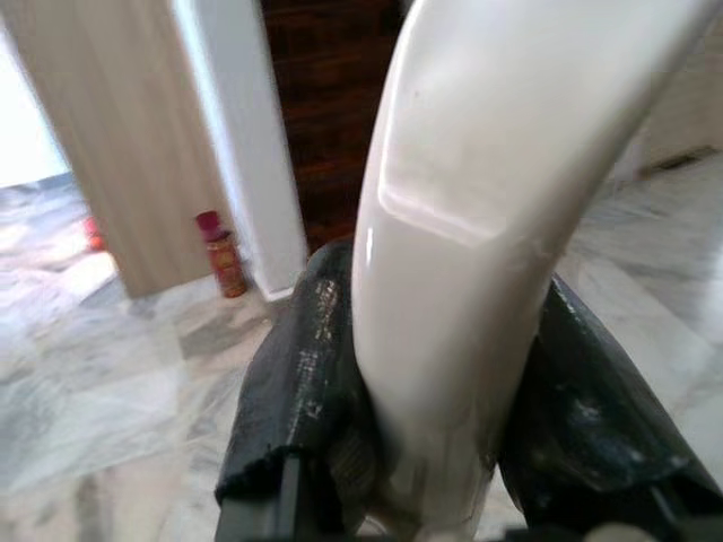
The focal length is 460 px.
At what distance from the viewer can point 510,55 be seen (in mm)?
76

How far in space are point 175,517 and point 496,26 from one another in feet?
3.686

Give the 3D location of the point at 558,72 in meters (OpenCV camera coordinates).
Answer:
(0.032, -0.031, 0.074)

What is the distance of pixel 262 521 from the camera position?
0.286ft

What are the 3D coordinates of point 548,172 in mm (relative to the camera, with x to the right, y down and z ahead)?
(32, -16, 78)

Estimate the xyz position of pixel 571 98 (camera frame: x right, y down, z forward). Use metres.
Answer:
(0.034, -0.027, 0.074)

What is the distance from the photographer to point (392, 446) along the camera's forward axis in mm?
68

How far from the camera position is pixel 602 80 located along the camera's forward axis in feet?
0.238

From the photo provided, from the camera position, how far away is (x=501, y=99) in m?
0.079

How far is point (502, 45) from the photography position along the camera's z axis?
0.076 metres

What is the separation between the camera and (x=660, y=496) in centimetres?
7.8

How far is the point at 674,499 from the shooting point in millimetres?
78

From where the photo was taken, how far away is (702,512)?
79 mm
